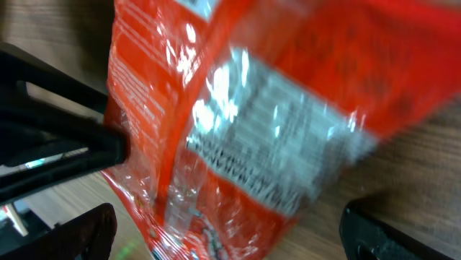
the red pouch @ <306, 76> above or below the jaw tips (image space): above
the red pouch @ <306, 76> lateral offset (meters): right by 0.02
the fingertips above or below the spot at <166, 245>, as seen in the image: above
